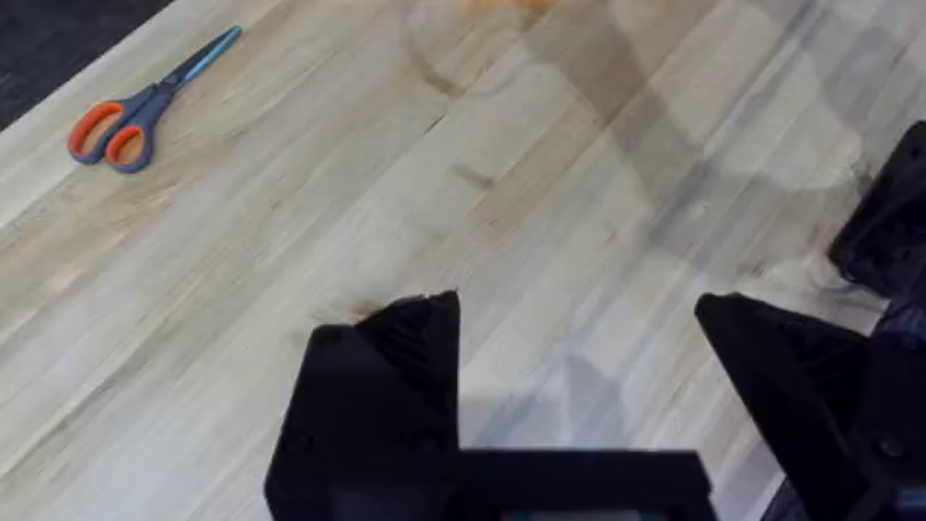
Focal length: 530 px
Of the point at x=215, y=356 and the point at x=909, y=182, the point at x=215, y=356 is lower.
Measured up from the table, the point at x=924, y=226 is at 0.7 inches.
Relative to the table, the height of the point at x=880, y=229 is 0.6 inches.
